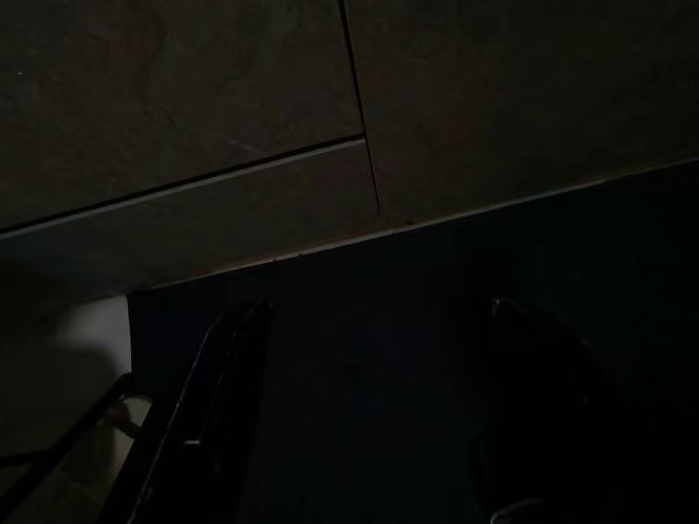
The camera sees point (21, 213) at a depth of 0.418 m.
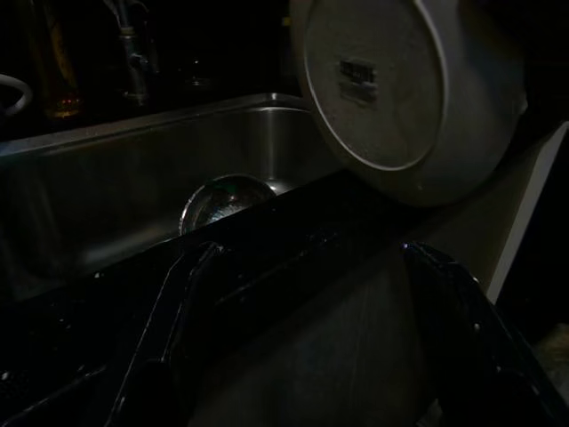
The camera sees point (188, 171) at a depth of 0.634 m.
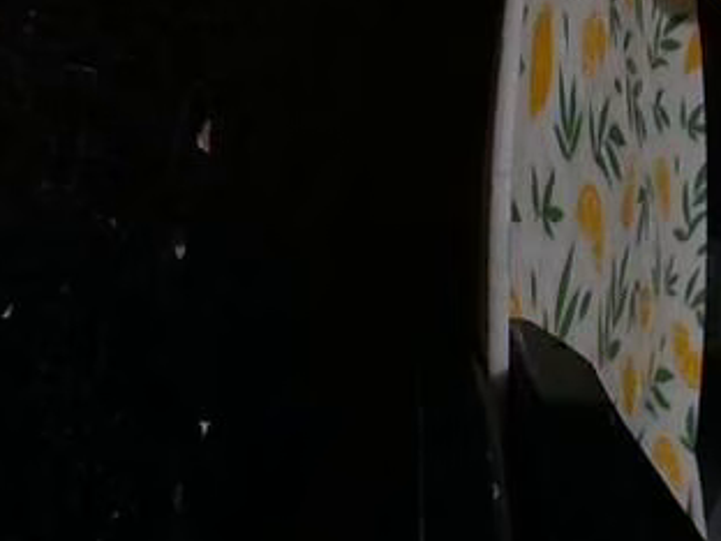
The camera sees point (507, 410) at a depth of 0.092 m.
